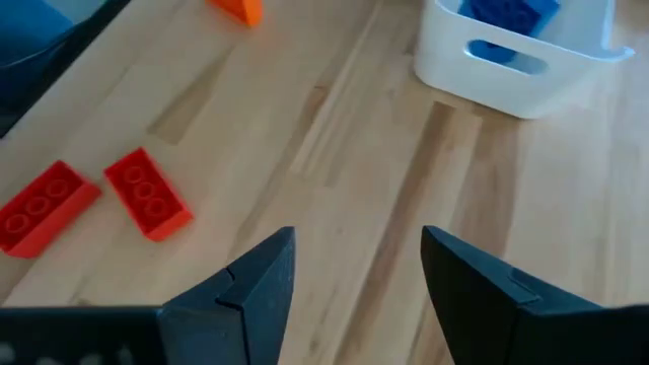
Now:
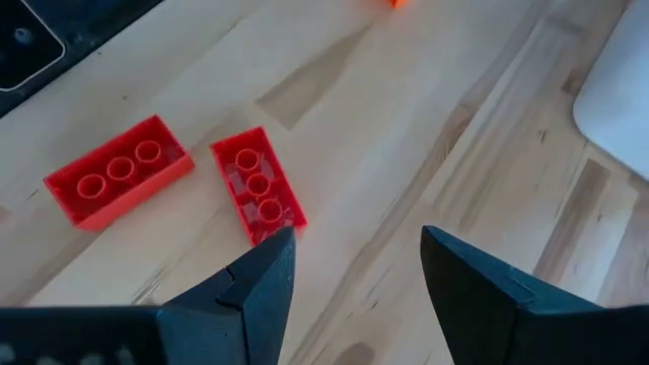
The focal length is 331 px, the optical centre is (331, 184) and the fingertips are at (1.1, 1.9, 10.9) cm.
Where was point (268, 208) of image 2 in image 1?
[155, 207]
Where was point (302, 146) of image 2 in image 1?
[186, 155]
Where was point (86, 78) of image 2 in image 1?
[10, 147]
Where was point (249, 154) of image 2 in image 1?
[135, 170]
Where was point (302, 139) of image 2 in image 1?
[185, 149]
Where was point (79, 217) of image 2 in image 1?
[8, 247]
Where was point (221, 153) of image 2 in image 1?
[112, 175]
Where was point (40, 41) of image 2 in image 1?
out of view
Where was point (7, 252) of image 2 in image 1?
out of view
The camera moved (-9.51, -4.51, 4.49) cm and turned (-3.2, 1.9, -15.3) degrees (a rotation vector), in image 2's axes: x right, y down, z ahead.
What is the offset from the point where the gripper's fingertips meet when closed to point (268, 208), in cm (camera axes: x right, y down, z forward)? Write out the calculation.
In image 1: (155, 207)
Lens distortion: small
Corrected for the turn = (155, 207) rotated by (3.2, -1.9, 15.3) degrees = (143, 139)
Disparity in x = 143 - 268 = -125 px
Pixels from centre = 143 - 331 = -188 px
Depth = (focal length · move right - pixels from centre · move ahead) / disparity = (331 · (-9.51) - (-188) · 4.49) / (-125) = (-3147.81 - (-844.12)) / (-125) = -2303.69 / (-125) = 18.4 cm
Right of the camera = (x - centre x) · depth / focal length = (268 - 331) · 18.4 / 331 = -3.5 cm
Down from the camera = (y - centre y) · depth / focal length = (208 - 184) · 18.4 / 331 = 1.3 cm
Offset = (right, down, depth) - fingertips = (-3.5, 1.3, 18.4) - (1.1, 1.9, 10.9) = (-4.6, -0.6, 7.5) cm
Would closing now pinch that exact spot? no
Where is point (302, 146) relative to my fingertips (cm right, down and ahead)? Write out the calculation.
In image 1: (186, 155)
Lens distortion: small
Corrected for the turn = (186, 155) rotated by (3.2, -1.9, 15.3) degrees = (187, 96)
Disparity in x = 187 - 302 = -115 px
Pixels from centre = 187 - 331 = -144 px
Depth = (focal length · move right - pixels from centre · move ahead) / disparity = (331 · (-9.51) - (-144) · 4.49) / (-115) = (-3147.81 - (-646.56)) / (-115) = -2501.25 / (-115) = 21.8 cm
Right of the camera = (x - centre x) · depth / focal length = (302 - 331) · 21.8 / 331 = -1.9 cm
Down from the camera = (y - centre y) · depth / focal length = (146 - 184) · 21.8 / 331 = -2.5 cm
Offset = (right, down, depth) - fingertips = (-1.9, -2.5, 21.8) - (1.1, 1.9, 10.9) = (-3.0, -4.4, 10.9) cm
Would closing now pinch that exact spot? no
